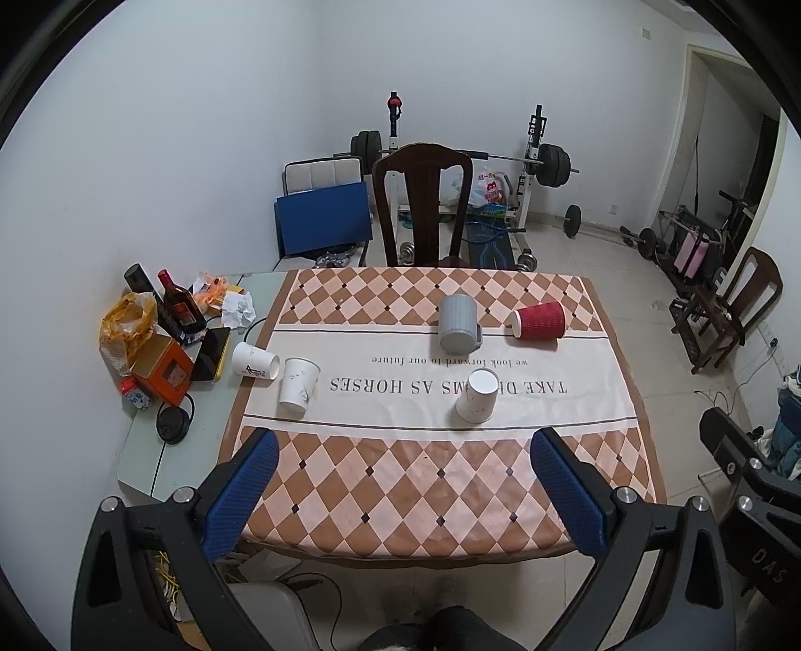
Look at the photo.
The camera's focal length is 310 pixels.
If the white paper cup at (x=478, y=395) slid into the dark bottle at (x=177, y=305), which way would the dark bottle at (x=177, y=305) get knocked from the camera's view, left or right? left
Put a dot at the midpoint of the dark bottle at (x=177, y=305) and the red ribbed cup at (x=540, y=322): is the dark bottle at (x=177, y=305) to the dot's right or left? left
